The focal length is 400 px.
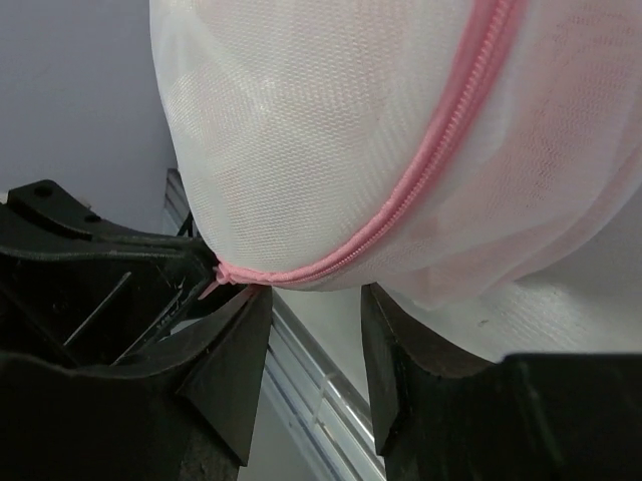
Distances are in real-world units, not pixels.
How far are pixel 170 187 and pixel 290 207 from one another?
2.045 feet

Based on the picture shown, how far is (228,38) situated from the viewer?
9.5 cm

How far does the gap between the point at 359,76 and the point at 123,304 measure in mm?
149

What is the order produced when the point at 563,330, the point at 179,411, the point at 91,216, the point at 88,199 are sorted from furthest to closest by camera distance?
the point at 88,199 > the point at 91,216 > the point at 563,330 > the point at 179,411

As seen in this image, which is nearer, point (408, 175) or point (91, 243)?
point (408, 175)

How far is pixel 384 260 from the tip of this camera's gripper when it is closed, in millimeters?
52

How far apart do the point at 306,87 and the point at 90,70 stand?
0.605 metres

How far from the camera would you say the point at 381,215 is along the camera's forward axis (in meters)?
0.090

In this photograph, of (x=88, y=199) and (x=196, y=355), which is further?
(x=88, y=199)

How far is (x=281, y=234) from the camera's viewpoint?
109 mm

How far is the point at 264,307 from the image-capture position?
0.136 m

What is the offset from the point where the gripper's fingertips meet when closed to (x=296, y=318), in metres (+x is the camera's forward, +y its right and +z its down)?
(0.208, -0.019, 0.050)

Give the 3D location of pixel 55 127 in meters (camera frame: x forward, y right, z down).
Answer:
(0.559, -0.381, -0.165)

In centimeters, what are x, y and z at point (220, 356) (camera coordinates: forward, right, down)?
(8.5, -2.2, 2.4)

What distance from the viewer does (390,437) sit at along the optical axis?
0.262ft

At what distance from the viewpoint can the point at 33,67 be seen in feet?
1.695

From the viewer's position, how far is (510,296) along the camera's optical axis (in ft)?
0.624

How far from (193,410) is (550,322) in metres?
0.164

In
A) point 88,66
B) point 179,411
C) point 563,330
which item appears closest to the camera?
point 179,411

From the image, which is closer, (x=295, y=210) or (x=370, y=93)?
(x=370, y=93)

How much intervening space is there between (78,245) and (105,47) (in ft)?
1.638

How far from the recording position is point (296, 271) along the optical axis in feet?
0.373

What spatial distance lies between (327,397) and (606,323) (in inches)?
8.69

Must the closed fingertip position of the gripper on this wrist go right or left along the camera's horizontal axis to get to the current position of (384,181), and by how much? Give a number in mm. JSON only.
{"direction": "right", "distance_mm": 19}

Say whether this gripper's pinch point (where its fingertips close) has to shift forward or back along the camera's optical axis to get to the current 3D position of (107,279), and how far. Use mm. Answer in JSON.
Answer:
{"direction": "forward", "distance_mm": 24}

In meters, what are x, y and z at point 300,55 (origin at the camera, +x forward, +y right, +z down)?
(0.084, -0.005, -0.040)

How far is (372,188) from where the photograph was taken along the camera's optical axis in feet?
0.288
